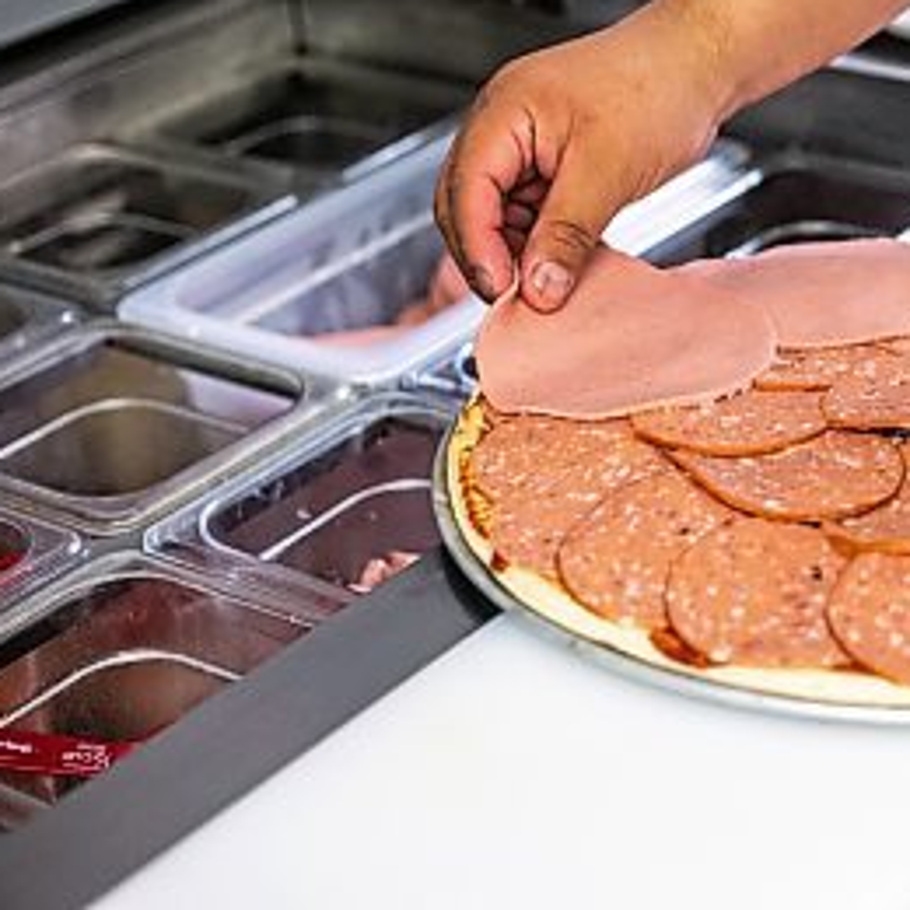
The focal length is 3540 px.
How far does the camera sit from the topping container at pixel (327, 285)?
The topping container at pixel (327, 285) has a depth from the camera of 1.71 metres.

